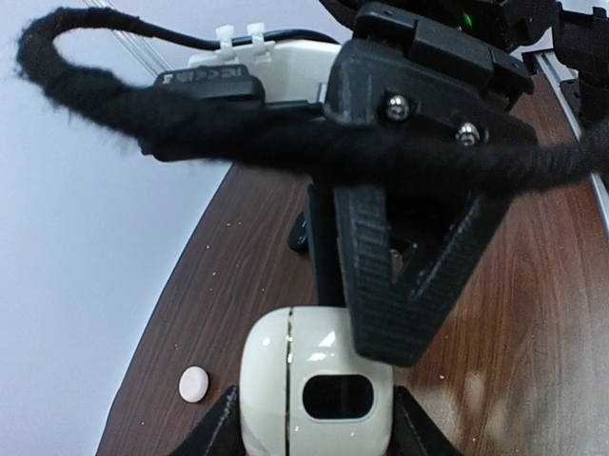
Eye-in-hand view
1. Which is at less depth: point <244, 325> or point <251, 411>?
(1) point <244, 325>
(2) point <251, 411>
(2)
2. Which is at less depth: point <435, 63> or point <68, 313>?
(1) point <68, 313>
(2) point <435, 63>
(2)
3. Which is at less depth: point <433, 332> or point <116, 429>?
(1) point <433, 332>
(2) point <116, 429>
(1)
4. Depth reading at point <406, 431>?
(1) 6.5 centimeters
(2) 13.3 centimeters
(1)
